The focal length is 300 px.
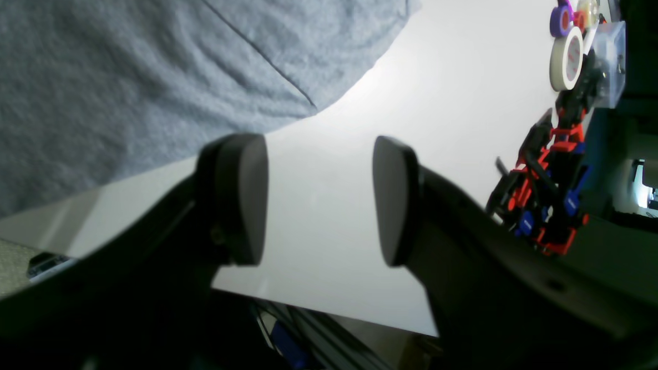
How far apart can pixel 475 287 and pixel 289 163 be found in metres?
0.206

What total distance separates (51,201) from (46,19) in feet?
0.320

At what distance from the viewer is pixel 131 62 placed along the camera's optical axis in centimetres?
17.6

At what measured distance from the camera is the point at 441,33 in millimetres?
359

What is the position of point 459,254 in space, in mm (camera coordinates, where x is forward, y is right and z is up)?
(71, 30, -16)

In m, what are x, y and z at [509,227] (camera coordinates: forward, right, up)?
(0.585, 0.341, -0.081)

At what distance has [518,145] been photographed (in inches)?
22.97

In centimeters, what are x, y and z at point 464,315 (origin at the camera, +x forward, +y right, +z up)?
(7.0, 3.1, -3.0)

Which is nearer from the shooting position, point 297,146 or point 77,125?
point 77,125

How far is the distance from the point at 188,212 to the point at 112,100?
15.1 cm

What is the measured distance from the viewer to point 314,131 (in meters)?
0.269

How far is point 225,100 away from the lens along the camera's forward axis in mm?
216

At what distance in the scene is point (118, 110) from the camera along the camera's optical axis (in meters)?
0.181

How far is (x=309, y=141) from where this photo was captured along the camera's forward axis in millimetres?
266

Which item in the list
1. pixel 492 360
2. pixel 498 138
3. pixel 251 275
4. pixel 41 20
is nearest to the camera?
pixel 492 360

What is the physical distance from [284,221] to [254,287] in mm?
61

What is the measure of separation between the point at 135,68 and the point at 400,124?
0.257 m

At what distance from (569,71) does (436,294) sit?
0.758m

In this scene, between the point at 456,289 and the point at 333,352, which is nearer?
the point at 456,289

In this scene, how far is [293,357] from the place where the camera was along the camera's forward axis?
652mm

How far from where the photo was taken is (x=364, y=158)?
316 mm

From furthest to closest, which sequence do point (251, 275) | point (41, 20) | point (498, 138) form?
point (498, 138), point (251, 275), point (41, 20)

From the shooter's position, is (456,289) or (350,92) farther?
(350,92)
